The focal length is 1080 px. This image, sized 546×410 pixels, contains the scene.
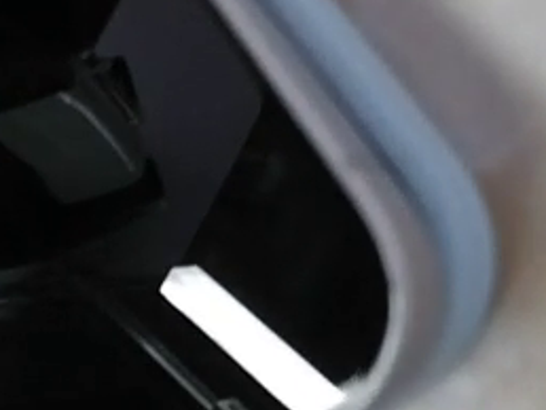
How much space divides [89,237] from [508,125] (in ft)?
0.132

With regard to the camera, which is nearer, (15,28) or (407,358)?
(407,358)

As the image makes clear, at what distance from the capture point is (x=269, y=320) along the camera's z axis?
8.9cm

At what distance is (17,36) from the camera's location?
0.107 m

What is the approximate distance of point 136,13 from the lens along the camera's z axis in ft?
0.319

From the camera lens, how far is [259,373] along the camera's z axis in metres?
0.090

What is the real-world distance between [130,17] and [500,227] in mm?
39

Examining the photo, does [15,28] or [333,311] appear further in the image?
[15,28]

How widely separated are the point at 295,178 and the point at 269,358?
1.5cm

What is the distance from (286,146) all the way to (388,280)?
0.014 meters

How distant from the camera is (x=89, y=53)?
101 mm

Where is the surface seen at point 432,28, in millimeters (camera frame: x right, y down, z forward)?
(15, -17, 102)

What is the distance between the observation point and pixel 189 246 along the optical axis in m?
0.094

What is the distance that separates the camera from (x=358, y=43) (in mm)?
103

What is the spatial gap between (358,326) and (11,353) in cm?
3.9

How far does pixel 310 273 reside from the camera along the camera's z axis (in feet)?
0.286

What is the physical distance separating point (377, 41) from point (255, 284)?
0.029 m

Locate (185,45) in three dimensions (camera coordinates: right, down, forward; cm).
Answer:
(-0.8, -1.4, 9.4)

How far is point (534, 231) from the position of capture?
98 millimetres

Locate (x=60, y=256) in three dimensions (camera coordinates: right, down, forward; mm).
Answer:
(-20, 5, 103)
